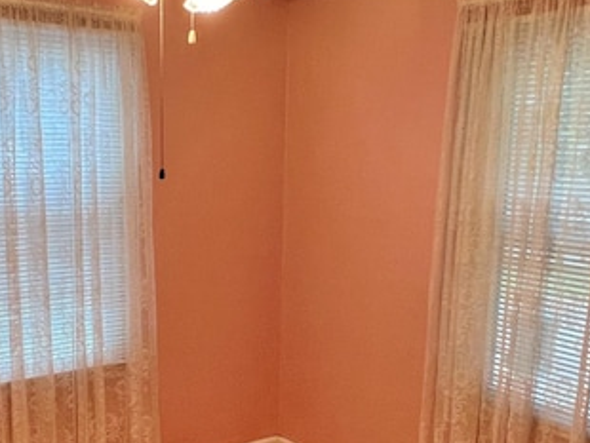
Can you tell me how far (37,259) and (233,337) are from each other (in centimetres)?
117

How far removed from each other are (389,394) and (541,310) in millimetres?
936

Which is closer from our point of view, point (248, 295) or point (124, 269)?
point (124, 269)

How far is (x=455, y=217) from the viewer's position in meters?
2.88

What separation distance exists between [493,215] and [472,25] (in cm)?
72

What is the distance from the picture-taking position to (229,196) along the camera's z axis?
3573 mm

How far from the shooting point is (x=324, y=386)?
11.9ft

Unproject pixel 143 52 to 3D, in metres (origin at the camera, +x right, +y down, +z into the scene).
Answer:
(-0.66, -0.73, 3.14)

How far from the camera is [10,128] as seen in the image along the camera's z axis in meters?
2.78

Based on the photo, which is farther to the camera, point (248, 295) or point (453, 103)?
point (248, 295)

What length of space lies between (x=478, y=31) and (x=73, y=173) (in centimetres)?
167

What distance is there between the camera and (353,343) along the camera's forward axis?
11.4 ft

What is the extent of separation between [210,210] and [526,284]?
1.53 meters

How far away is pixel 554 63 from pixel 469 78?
352 mm

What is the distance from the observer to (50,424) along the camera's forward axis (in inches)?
116

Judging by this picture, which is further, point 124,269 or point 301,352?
point 301,352

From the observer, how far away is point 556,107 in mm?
2547

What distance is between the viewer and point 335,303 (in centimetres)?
354

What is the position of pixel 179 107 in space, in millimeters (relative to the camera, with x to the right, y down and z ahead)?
(-534, -519, 3336)

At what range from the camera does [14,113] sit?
279 centimetres

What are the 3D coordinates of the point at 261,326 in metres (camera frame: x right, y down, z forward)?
(-0.18, 0.56, 3.78)
